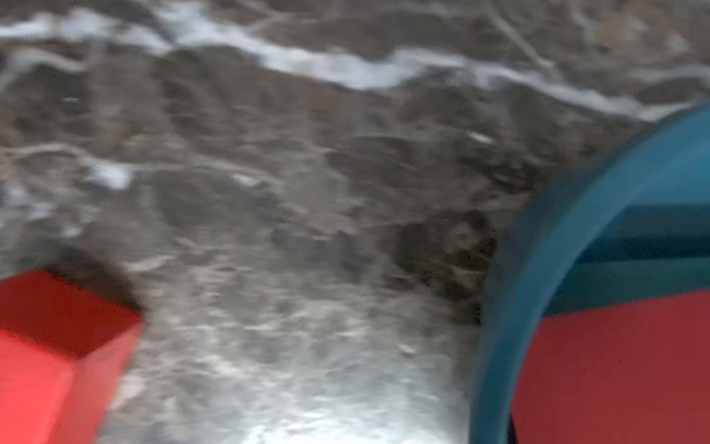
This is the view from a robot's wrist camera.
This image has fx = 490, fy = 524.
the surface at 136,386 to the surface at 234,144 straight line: 2.7 inches.
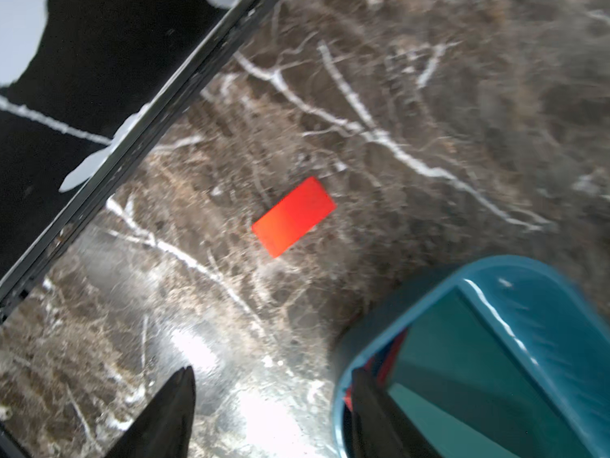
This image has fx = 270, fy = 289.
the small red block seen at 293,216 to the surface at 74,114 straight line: 7.7 inches.
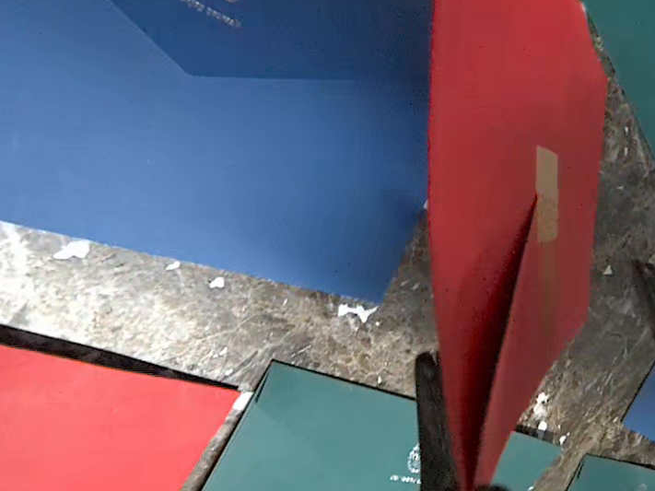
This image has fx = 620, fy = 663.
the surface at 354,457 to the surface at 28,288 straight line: 6.2 inches.
